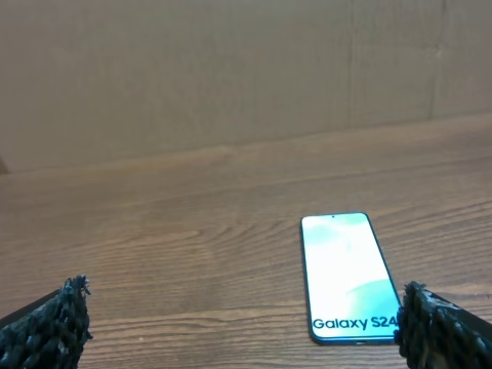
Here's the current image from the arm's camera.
Range to the phone? Answer in a sentence.
The depth of the phone is 281 mm.
Edge to edge, how wide is the phone? Answer in a sentence.
The breadth of the phone is about 74 mm.
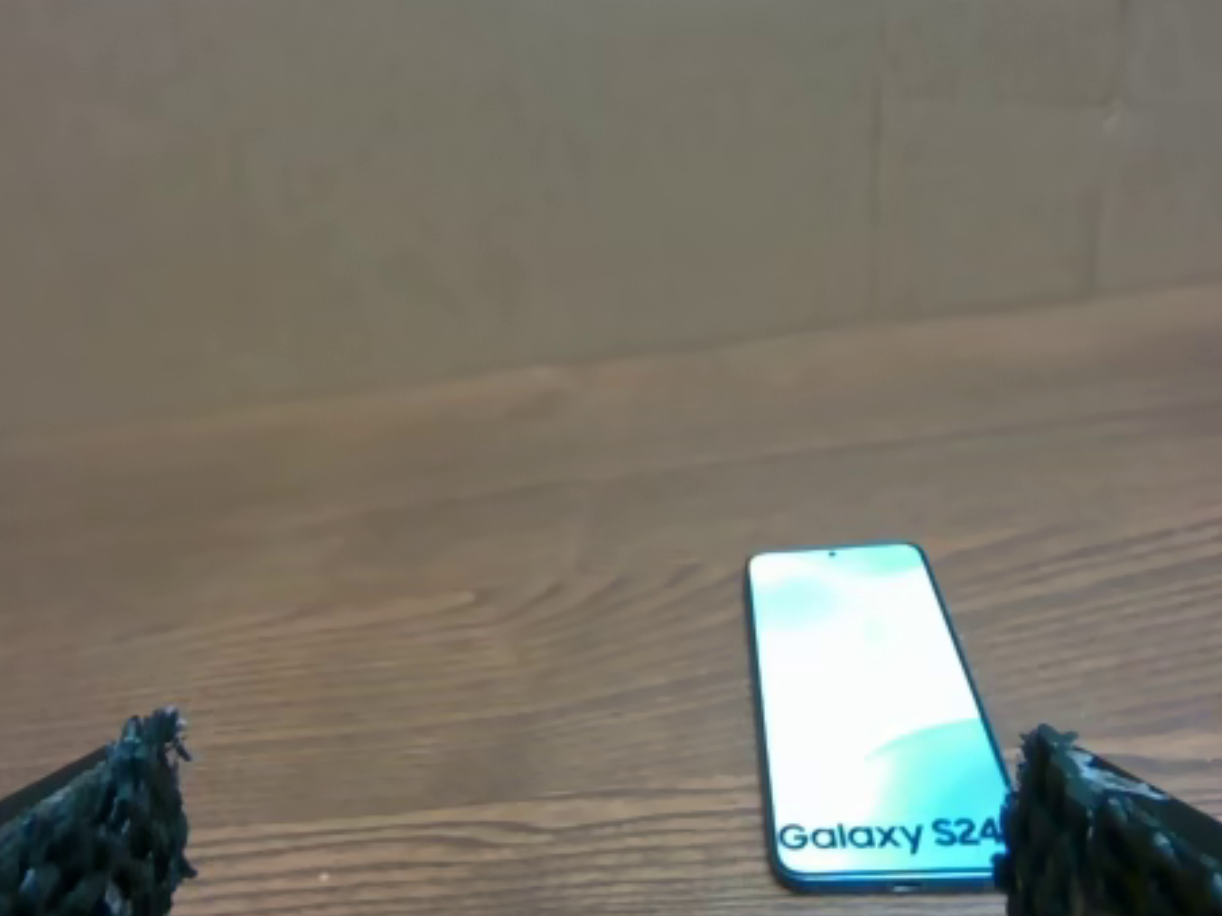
Range to the phone? Answer in a sentence.
The depth of the phone is 279 mm.
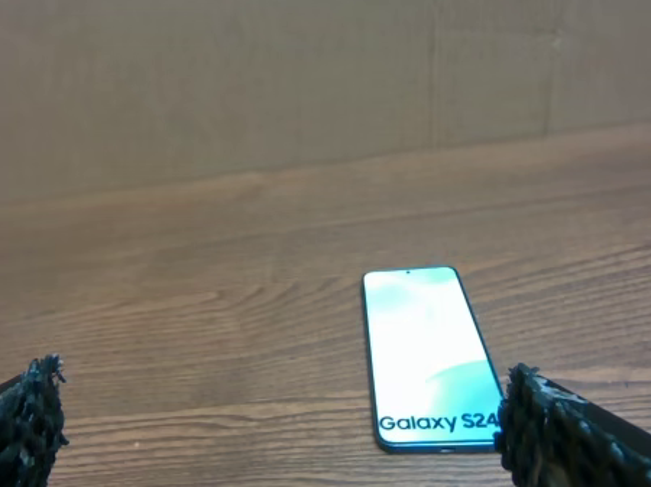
Range to the phone? Answer in a sentence.
The depth of the phone is 279 mm.
